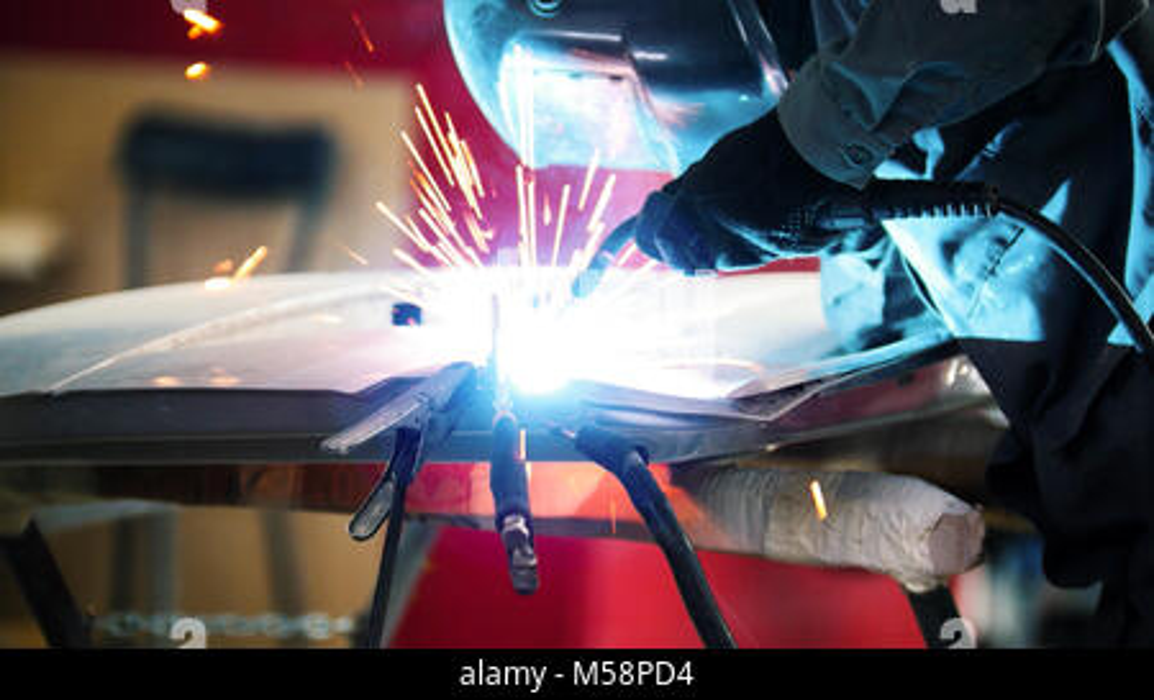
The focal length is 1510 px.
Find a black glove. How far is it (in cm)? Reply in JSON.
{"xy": [739, 206], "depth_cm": 121.0}
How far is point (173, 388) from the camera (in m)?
1.121
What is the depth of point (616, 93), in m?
1.328
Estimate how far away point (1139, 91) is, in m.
1.129
